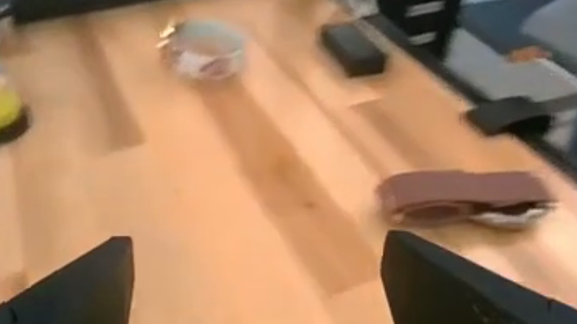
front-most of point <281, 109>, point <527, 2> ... point <281, 109>
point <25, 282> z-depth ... 25.6 centimetres
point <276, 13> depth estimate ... 50.3 centimetres
